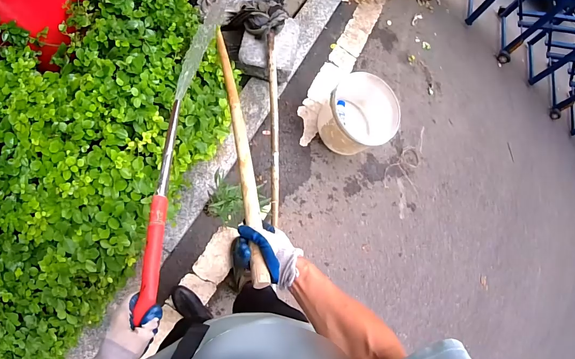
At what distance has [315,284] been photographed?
51.6 cm

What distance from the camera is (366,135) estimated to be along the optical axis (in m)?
1.511

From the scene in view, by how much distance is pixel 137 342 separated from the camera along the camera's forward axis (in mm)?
414

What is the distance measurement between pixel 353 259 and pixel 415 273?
0.340 metres

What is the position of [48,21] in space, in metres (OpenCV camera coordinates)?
(-0.868, -0.580, 0.880)

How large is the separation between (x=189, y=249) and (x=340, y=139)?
2.478 feet

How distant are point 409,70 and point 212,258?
1.383m

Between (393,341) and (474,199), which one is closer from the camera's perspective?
(393,341)

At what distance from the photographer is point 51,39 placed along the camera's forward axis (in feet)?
3.012

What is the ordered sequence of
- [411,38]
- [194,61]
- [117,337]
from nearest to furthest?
[117,337]
[194,61]
[411,38]

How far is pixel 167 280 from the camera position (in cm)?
120.8

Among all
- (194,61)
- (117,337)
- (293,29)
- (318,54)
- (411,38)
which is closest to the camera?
(117,337)

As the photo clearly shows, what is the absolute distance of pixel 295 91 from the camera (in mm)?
1476

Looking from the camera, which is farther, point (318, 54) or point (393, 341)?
point (318, 54)

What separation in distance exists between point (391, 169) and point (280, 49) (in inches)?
29.66

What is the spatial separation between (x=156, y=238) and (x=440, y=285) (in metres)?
1.451

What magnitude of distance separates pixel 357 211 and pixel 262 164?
476 millimetres

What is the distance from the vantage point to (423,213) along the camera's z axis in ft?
4.983

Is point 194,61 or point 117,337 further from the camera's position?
point 194,61

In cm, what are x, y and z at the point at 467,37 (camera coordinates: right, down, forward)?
(123.5, -85.6, 178.8)

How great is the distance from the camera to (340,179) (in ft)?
4.839

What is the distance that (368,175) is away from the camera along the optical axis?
4.896 feet

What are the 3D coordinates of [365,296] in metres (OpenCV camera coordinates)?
(0.366, 0.525, 1.398)
